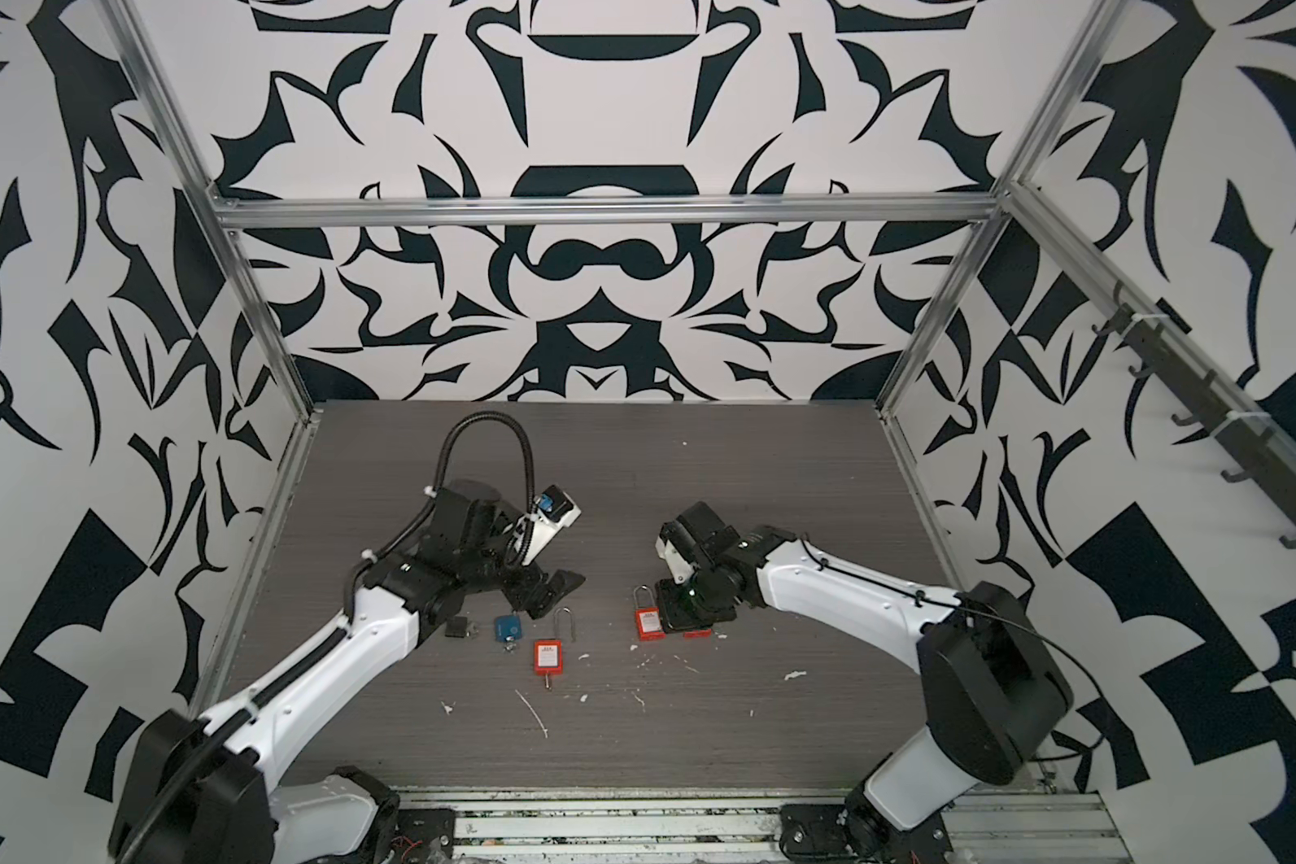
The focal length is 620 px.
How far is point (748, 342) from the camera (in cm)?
119.4
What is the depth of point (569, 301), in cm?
111.5
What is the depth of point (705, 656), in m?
0.917
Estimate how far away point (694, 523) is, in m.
0.727
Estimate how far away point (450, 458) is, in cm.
62.3
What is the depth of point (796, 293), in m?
1.106
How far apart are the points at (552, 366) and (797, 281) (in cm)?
47.7
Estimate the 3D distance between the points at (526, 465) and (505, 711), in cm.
39.5
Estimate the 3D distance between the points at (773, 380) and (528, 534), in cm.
78.8
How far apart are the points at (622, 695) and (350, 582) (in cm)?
46.7
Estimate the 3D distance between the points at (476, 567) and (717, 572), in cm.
26.2
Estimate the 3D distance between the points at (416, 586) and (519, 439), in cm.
18.2
